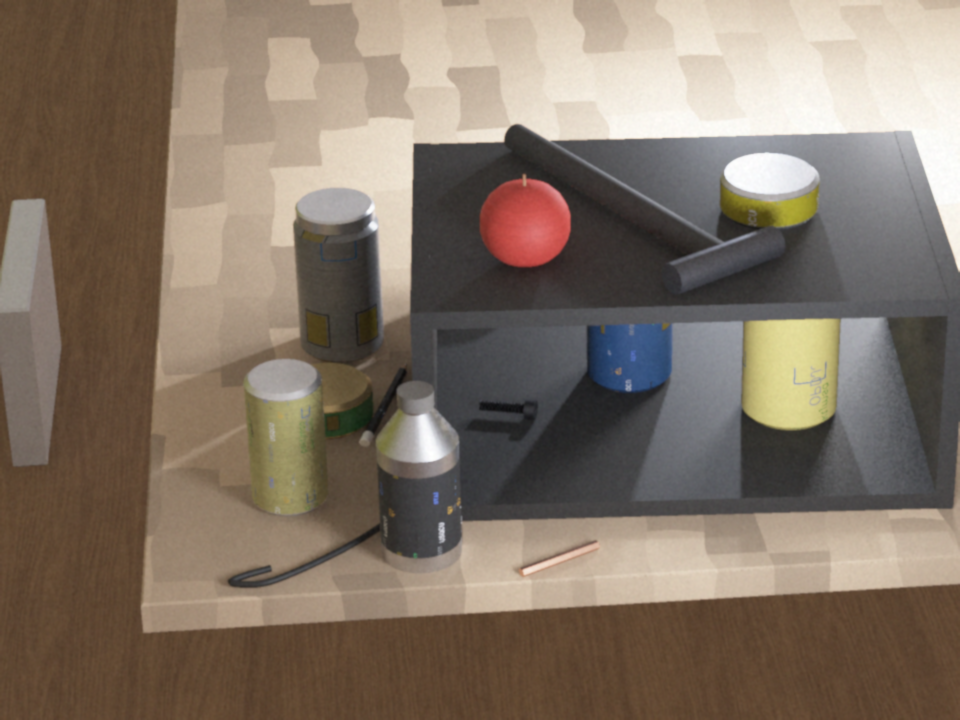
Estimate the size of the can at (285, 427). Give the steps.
Physical size: about 13.4 cm
Edges: (281, 359), (291, 515)
Apparent size = sqrt((291 - 281)^2 + (515 - 359)^2) = 156 px
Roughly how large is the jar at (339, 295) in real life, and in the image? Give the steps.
Physical size: about 16.3 cm
Edges: (333, 187), (343, 362)
Apparent size = sqrt((343 - 333)^2 + (362 - 187)^2) = 175 px
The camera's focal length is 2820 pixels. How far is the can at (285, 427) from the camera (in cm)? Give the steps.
Depth = focal length * physical size / apparent size = 2820 * 13.4 / 156 = 242.2 cm
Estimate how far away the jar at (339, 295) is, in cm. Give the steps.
Depth = focal length * physical size / apparent size = 2820 * 16.3 / 175 = 262.7 cm
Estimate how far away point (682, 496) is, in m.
2.393
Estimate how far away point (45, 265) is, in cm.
434.0
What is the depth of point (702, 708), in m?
3.659
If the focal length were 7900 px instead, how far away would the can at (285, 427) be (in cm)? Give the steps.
Depth = focal length * physical size / apparent size = 7900 * 13.4 / 156 = 678.6 cm
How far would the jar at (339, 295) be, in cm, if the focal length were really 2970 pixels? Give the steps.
Depth = focal length * physical size / apparent size = 2970 * 16.3 / 175 = 276.6 cm
